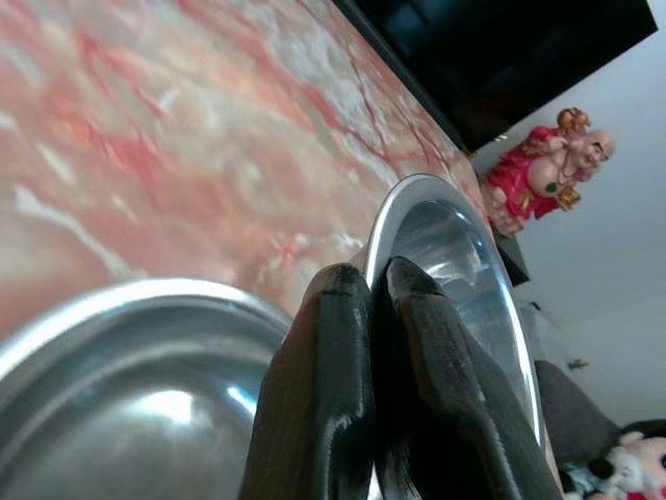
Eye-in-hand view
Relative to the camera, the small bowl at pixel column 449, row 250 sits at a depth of 0.175 m.
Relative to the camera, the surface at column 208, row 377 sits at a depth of 0.181 m.
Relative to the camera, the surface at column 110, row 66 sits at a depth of 0.264 m.
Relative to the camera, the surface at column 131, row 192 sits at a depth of 0.229 m.
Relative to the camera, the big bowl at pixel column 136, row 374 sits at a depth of 0.159 m.
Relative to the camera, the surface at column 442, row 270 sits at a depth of 0.176 m.
